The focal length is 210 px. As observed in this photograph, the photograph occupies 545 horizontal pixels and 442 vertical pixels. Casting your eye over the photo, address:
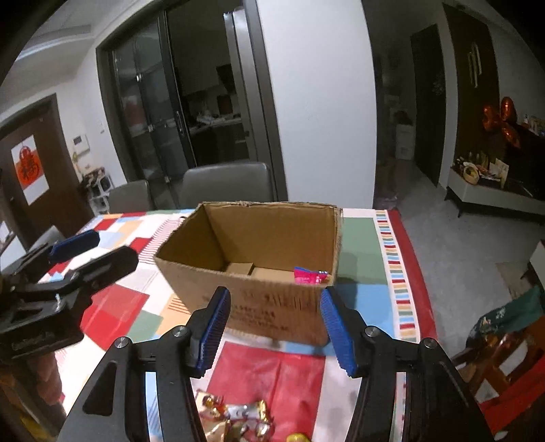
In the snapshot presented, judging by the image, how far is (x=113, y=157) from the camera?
59.40 inches

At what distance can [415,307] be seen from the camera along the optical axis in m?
0.28

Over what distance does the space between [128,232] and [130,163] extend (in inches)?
58.68

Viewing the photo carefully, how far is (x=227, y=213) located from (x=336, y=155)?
3.455 feet

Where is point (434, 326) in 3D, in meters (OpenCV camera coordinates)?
(0.254, 0.148, 0.240)

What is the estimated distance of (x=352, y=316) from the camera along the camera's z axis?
0.290ft

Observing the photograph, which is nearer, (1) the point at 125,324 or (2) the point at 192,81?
(1) the point at 125,324

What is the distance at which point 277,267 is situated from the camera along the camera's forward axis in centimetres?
39.6

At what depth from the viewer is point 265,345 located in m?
0.29

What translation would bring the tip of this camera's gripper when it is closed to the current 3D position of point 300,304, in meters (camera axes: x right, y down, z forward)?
(0.025, 0.035, 0.074)

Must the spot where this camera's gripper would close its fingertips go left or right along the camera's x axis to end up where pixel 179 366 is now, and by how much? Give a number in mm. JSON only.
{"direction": "left", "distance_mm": 34}

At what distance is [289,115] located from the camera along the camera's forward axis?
1.09 meters

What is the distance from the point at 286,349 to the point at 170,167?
1.81 metres

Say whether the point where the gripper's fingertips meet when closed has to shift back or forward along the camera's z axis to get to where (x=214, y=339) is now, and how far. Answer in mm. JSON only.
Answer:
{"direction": "back", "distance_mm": 44}

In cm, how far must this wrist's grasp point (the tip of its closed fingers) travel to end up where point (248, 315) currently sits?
14.7

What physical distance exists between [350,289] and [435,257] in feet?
4.43

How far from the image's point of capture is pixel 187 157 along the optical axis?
150.2cm

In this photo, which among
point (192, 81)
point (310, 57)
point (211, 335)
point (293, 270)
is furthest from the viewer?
point (192, 81)

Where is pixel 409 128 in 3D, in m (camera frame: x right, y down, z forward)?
(2.037, -1.605, 2.408)

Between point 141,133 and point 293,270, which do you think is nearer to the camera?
point 293,270

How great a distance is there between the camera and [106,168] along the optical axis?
1.60 metres

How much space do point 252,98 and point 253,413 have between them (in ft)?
5.08

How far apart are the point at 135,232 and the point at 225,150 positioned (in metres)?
3.05

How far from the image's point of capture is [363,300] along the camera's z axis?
32.3cm

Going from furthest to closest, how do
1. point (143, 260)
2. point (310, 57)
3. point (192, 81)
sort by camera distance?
point (192, 81)
point (310, 57)
point (143, 260)

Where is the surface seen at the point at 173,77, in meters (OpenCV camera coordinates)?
(-0.753, -1.160, 1.082)

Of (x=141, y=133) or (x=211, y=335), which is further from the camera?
(x=141, y=133)
